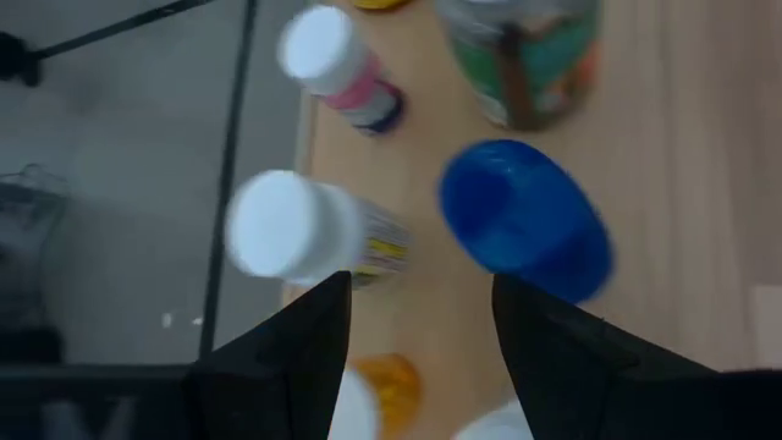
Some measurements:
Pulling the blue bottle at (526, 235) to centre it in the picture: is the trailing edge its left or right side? right
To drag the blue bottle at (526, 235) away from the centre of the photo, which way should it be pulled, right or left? right
